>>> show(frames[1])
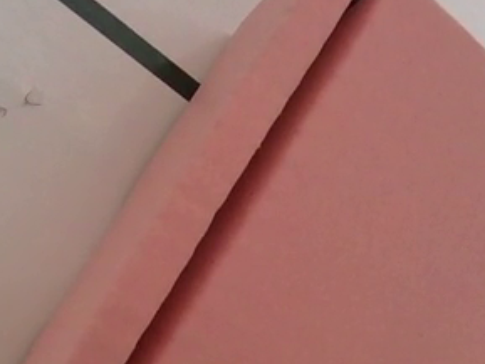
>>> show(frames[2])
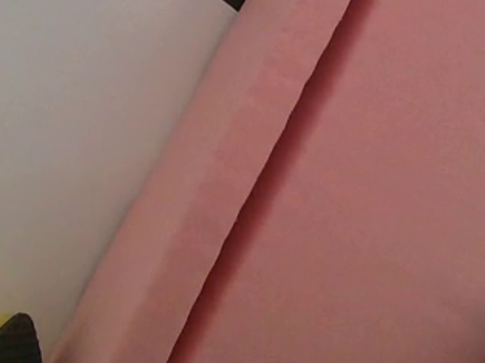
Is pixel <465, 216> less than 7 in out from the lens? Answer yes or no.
Yes
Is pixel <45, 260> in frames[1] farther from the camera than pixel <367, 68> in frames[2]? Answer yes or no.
Yes
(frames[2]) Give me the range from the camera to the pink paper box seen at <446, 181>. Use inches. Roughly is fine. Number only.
3
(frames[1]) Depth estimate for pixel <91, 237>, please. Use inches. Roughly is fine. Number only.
4
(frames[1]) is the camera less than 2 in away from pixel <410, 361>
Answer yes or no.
No
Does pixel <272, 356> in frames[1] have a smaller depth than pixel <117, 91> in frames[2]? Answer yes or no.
Yes
